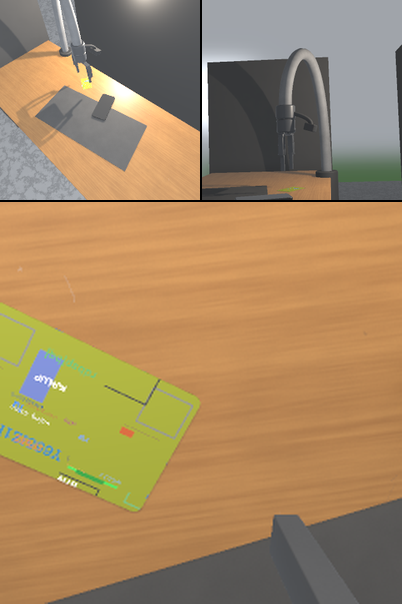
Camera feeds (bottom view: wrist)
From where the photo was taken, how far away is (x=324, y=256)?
0.632 ft

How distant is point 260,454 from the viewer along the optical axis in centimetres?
21.4

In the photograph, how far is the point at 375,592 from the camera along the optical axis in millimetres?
245

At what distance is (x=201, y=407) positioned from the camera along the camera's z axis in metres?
0.202

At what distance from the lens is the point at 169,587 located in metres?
0.224

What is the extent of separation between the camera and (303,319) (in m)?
0.199

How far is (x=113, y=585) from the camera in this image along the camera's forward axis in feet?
0.719
